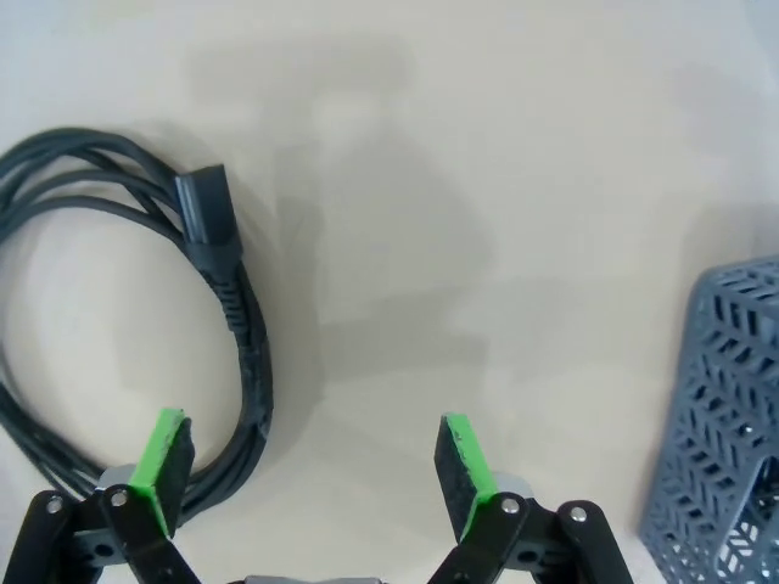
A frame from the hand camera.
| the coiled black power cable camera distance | 12.4 cm |
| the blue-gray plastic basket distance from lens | 17.1 cm |
